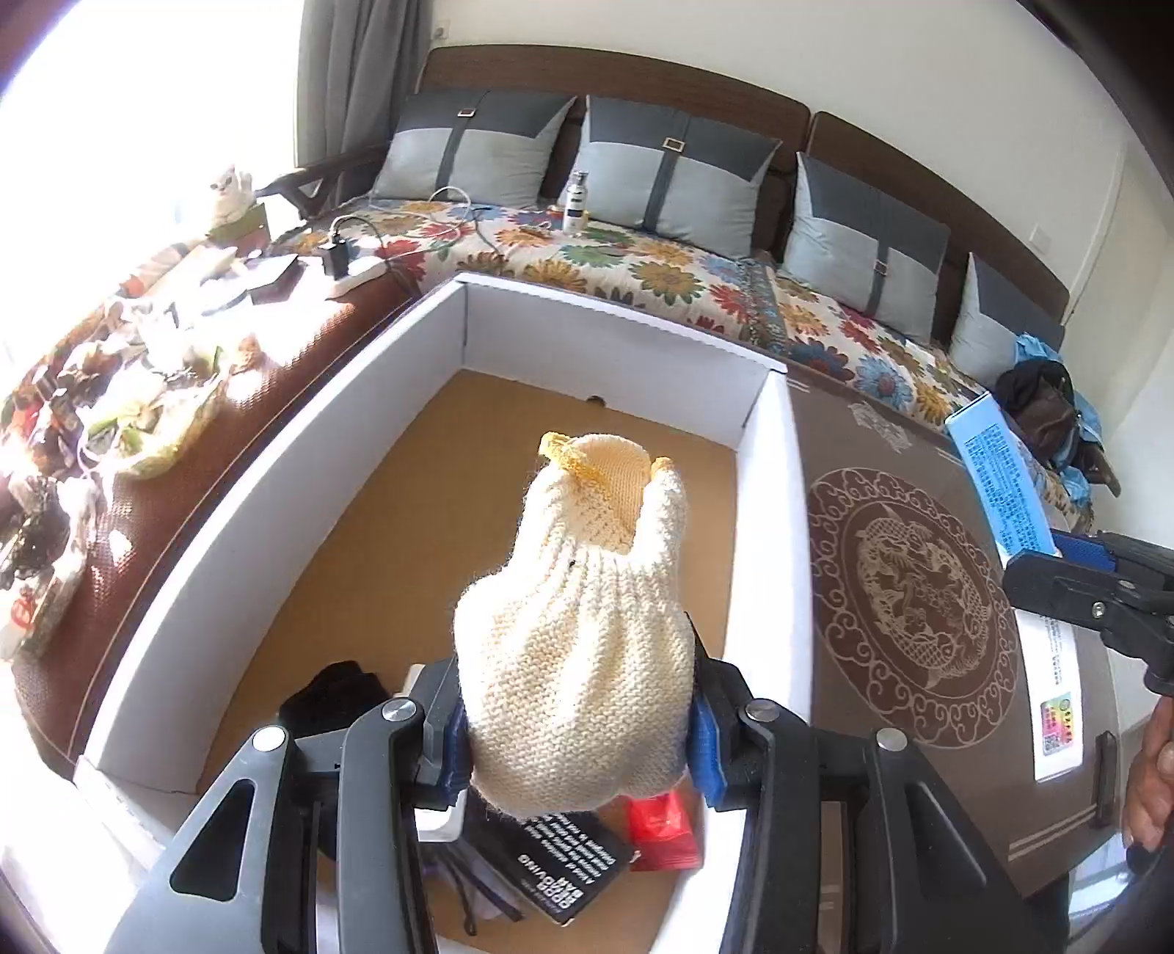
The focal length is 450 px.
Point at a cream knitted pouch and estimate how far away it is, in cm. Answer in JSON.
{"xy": [580, 639], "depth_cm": 8.9}
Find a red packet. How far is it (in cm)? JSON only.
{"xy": [661, 830], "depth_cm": 19.1}
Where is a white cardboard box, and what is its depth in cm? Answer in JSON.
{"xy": [617, 346], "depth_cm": 38.1}
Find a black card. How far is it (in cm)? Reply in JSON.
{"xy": [569, 863], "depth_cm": 17.0}
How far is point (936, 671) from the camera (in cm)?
29.9
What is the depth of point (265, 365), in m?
0.517
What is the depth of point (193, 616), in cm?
16.8
